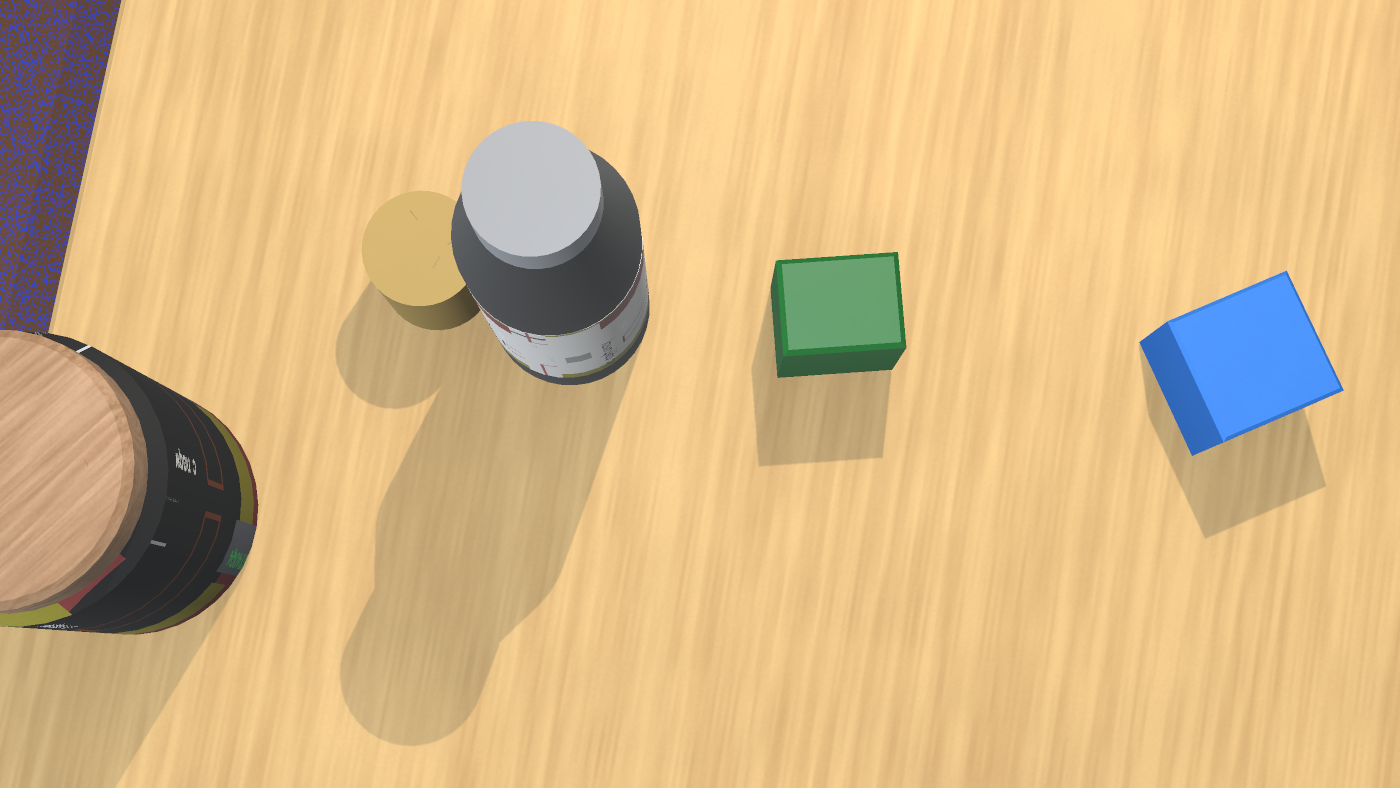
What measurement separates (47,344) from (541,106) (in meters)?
0.180

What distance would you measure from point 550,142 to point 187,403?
0.146 metres

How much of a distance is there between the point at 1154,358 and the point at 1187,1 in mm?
108

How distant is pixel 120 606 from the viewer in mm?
468

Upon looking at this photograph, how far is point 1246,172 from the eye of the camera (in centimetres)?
56.5

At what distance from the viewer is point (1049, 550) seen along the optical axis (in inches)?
21.64

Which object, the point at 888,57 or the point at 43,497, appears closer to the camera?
the point at 43,497

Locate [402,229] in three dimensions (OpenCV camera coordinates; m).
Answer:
(-0.079, -0.044, 0.524)

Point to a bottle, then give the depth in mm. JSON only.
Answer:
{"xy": [552, 253], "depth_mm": 420}

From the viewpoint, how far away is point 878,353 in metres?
0.524

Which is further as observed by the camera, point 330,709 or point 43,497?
point 330,709

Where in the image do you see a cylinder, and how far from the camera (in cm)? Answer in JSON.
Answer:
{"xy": [418, 261], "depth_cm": 52.3}

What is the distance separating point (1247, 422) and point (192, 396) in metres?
0.291

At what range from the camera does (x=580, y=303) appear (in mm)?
455

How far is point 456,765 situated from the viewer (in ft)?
1.774

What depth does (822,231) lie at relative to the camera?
562 millimetres

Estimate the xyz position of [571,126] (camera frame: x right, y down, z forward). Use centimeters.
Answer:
(-3.7, -7.7, 56.7)

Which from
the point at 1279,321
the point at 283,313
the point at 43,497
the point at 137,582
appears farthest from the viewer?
the point at 283,313

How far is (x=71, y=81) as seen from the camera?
1281 mm
